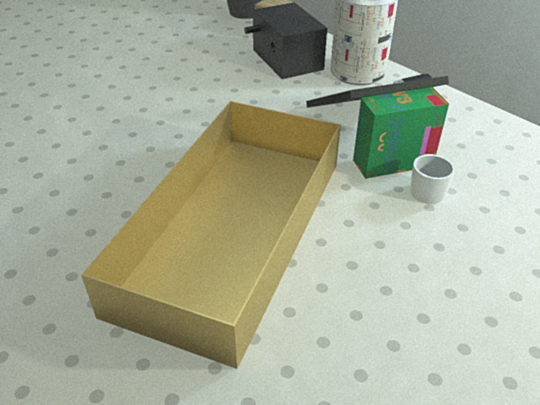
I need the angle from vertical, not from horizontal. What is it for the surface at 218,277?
90°.
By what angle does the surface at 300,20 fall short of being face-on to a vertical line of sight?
0°.
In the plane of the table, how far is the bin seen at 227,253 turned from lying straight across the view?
69°.
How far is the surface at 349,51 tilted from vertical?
0°.
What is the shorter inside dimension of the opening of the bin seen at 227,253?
118 mm.
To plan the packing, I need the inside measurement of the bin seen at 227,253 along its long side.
255 mm.
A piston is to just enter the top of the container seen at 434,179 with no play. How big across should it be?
35 mm.
